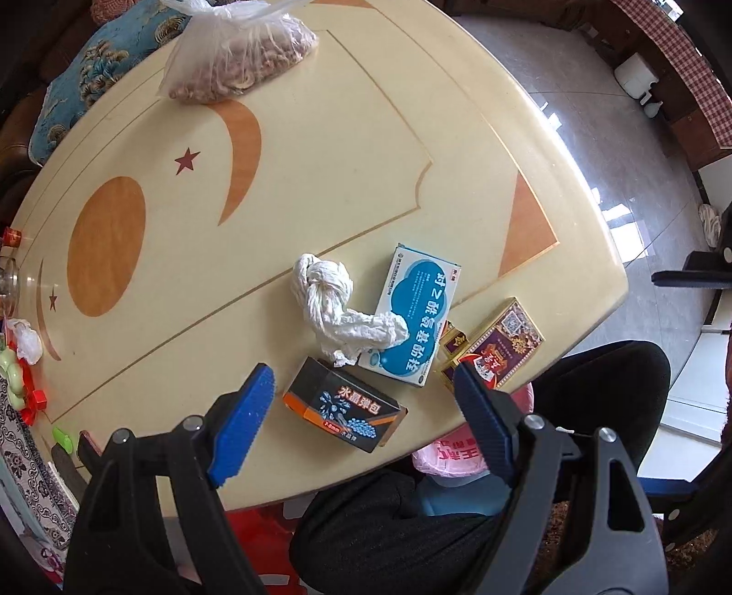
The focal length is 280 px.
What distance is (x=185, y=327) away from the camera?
0.827ft

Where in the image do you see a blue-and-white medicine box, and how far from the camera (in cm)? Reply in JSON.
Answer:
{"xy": [414, 316], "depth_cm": 23.5}

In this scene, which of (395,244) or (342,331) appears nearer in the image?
(342,331)

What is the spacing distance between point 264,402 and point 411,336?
0.152m

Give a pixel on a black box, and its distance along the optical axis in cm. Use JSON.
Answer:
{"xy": [341, 411], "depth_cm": 22.5}

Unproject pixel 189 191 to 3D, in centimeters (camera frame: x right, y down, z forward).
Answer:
(-20.2, -11.7, 25.9)

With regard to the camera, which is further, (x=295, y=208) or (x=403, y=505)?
(x=403, y=505)

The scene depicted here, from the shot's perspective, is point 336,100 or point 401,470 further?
point 401,470

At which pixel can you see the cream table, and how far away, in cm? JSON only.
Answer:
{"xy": [320, 151], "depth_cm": 26.5}

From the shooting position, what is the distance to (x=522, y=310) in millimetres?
242

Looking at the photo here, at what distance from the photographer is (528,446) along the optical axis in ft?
0.214

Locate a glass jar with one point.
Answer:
[7,279]

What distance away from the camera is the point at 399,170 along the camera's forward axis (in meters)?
0.266

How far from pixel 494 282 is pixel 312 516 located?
16.51 inches

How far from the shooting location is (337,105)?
0.268m

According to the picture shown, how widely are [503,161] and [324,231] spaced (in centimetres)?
21.8

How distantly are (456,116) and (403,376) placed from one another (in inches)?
11.49

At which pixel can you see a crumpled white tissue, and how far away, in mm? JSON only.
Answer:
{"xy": [339, 309], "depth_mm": 226}

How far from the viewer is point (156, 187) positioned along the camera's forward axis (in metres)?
0.258

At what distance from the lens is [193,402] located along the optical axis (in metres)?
0.248

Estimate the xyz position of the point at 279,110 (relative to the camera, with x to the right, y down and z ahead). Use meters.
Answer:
(-0.101, -0.215, 0.266)

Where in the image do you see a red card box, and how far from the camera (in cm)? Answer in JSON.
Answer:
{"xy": [497, 346], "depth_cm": 23.8}

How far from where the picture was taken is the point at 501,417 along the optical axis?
0.249ft
